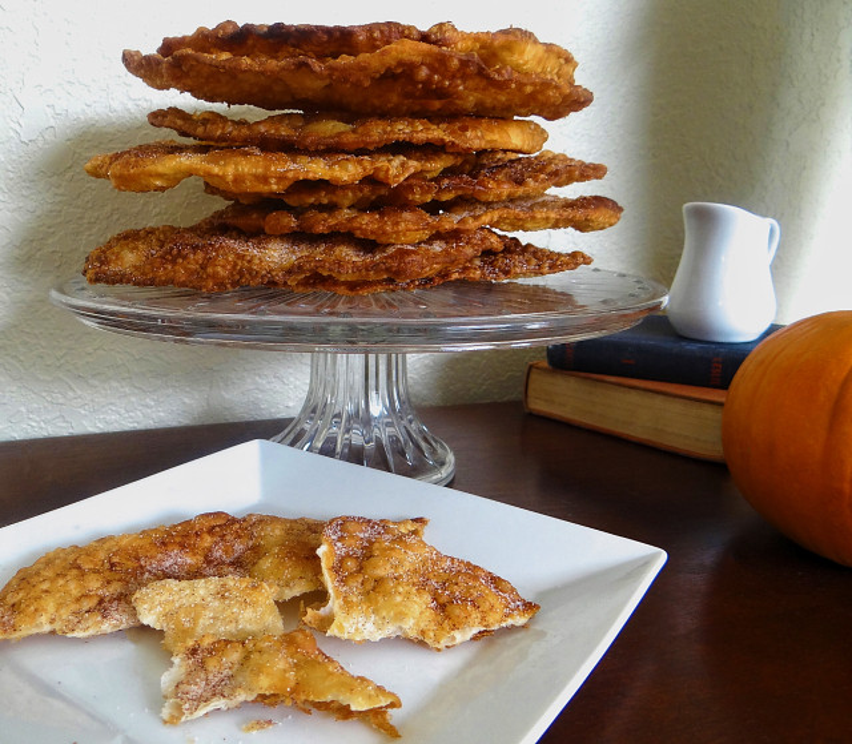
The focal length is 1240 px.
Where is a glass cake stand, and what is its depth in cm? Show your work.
Location: (370, 342)
Edge pixels: (51, 300), (663, 305)
Size in the image = sqrt((663 - 51)^2 + (305 - 300)^2) = 612 px
Actual size: about 28.3 cm
Distance from the camera = focal length * actual size / size in the image = 1240 * 28.3 / 612 = 57.3 cm
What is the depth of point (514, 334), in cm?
54.3
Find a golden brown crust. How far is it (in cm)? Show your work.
Location: (366, 69)
Edge pixels: (123, 57), (590, 93)
Size in the image = sqrt((590 - 123)^2 + (93 - 57)^2) = 468 px
Actual size: about 21.6 cm
Distance from the camera = focal length * actual size / size in the image = 1240 * 21.6 / 468 = 57.2 cm
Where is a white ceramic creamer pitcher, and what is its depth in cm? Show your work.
Location: (724, 274)
Edge pixels: (716, 340), (731, 206)
Size in the image = sqrt((731 - 716)^2 + (340 - 206)^2) = 135 px
Actual size: about 7.9 cm
Distance from the camera = focal length * actual size / size in the image = 1240 * 7.9 / 135 = 72.6 cm
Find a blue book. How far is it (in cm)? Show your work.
Location: (654, 354)
Edge pixels: (547, 352), (774, 330)
Size in the image = sqrt((774 - 547)^2 + (352 - 330)^2) = 228 px
Actual size: about 13.2 cm
Distance from the camera = focal length * actual size / size in the image = 1240 * 13.2 / 228 = 71.8 cm
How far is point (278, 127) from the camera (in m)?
0.58
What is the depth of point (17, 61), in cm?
66.1
